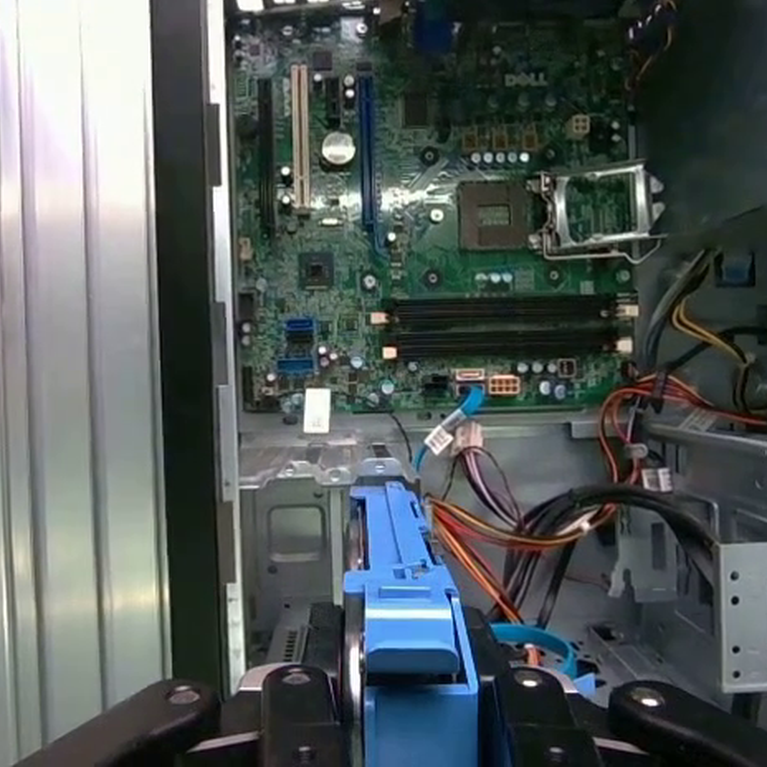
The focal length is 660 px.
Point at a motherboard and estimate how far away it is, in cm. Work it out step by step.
Location: (458, 222)
Edges: (431, 26), (436, 406)
Span in pixels = sqrt((436 - 431)^2 + (406 - 26)^2) = 380 px
Actual span ≈ 22.9 cm
Depth = focal length * actual span / span in pixels = 660 * 22.9 / 380 = 39.8 cm
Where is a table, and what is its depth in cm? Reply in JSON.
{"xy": [47, 389], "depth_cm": 41.7}
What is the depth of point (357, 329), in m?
0.401
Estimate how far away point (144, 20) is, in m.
0.416
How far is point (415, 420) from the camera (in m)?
0.409
